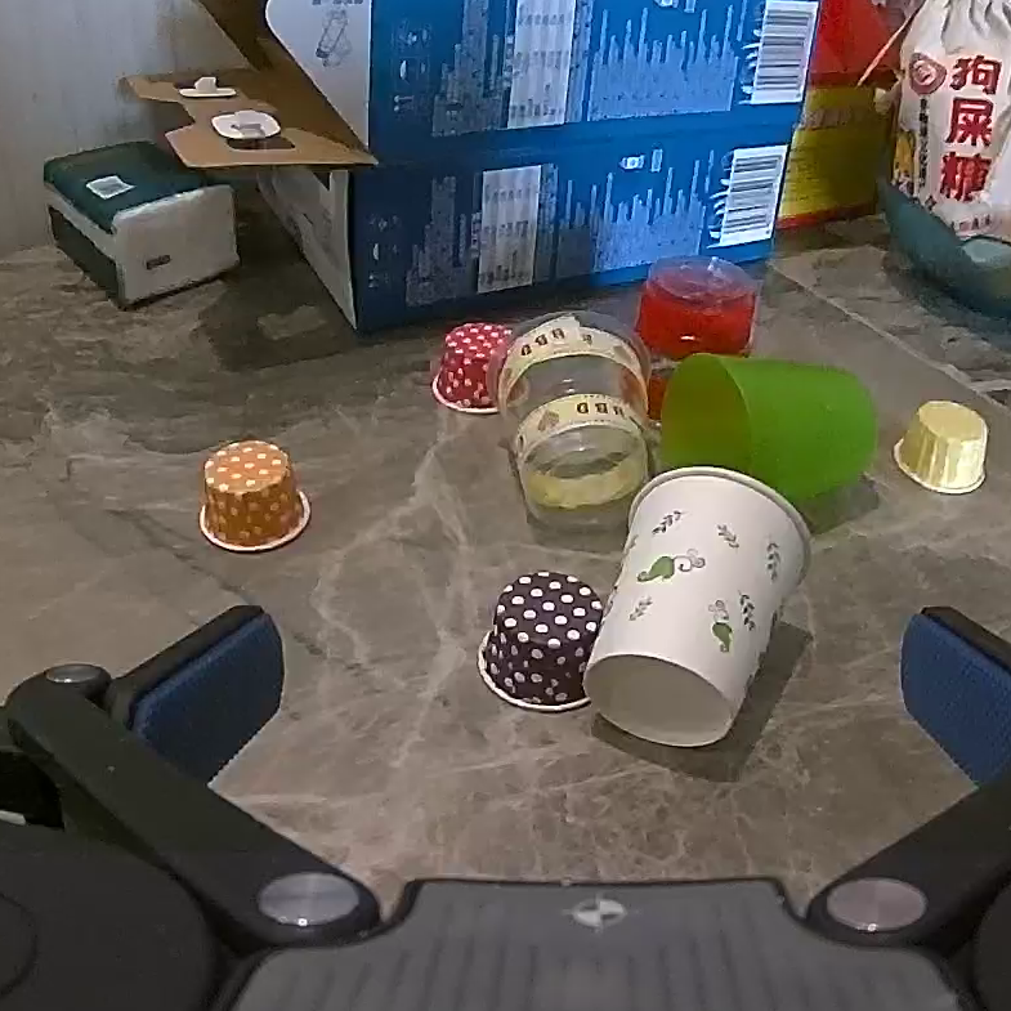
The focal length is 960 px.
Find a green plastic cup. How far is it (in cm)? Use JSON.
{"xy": [793, 426], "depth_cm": 41.5}
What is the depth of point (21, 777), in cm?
7.9
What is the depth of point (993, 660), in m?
0.12
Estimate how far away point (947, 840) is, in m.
0.07
